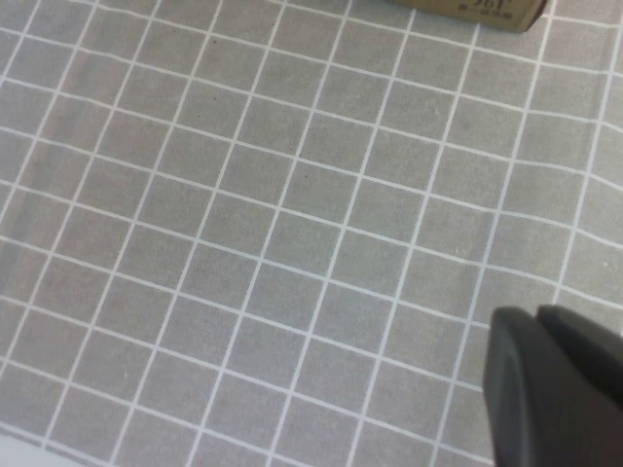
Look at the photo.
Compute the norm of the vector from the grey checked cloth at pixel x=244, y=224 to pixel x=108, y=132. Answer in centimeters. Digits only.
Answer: 12.8
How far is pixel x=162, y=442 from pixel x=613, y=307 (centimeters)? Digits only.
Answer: 30.2
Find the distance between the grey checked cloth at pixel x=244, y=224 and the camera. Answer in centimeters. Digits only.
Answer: 41.3
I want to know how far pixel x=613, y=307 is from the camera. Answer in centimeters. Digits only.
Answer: 37.7
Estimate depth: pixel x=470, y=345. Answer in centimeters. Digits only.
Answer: 37.7
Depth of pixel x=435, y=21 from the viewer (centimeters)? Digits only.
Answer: 43.9
